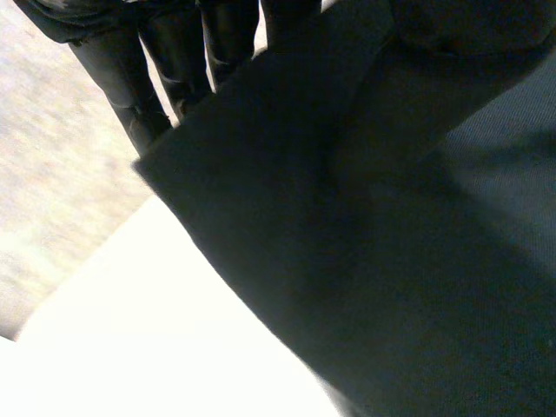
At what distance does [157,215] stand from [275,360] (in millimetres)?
419

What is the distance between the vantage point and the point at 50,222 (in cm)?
61.5

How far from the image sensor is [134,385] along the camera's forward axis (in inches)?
11.76

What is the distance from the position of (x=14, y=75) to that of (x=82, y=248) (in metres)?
0.314

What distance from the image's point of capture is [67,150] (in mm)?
597

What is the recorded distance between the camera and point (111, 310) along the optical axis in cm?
43.5

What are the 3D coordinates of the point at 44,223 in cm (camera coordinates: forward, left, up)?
(61.1, 42.3, -2.2)

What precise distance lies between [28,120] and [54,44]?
0.131 m

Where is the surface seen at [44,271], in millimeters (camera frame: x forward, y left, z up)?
(632, 438, -113)

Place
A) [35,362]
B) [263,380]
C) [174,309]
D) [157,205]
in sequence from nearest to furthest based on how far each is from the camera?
1. [263,380]
2. [174,309]
3. [35,362]
4. [157,205]

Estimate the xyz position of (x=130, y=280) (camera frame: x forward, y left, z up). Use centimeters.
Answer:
(46.6, 20.3, -9.5)

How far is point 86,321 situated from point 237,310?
0.967 feet

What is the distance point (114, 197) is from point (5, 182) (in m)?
0.168

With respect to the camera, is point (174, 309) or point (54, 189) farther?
point (54, 189)

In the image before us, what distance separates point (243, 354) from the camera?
0.249 meters

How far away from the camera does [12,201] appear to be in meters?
0.581

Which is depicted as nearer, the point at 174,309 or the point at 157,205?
the point at 174,309

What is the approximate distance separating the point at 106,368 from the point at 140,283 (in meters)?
0.114

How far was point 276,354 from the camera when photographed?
23.0 centimetres

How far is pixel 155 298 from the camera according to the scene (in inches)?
15.09

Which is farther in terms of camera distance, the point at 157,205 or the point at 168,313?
the point at 157,205

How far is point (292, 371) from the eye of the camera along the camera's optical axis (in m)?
0.215

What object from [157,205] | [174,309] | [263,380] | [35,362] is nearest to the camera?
[263,380]
